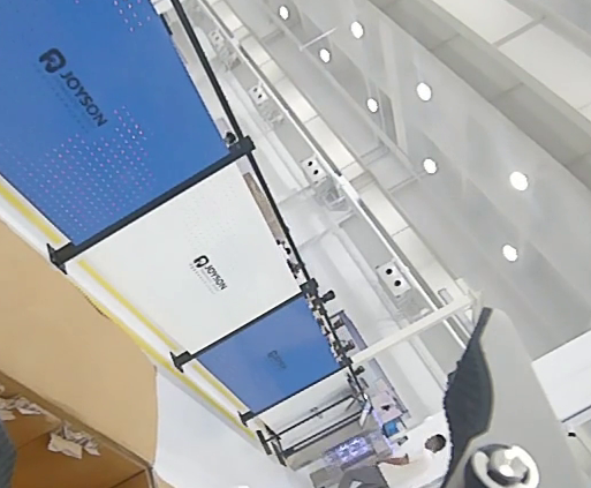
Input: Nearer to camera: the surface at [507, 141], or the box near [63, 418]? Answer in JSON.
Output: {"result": "box near [63, 418]"}
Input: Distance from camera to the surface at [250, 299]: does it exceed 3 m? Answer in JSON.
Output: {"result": true}
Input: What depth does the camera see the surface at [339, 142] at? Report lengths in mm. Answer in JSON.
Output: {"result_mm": 9864}
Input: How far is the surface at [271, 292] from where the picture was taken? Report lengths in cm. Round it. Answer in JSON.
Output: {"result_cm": 371}
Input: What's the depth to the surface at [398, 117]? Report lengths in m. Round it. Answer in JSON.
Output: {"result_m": 9.92}
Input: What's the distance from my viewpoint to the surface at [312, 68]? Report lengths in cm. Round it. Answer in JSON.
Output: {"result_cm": 1068}
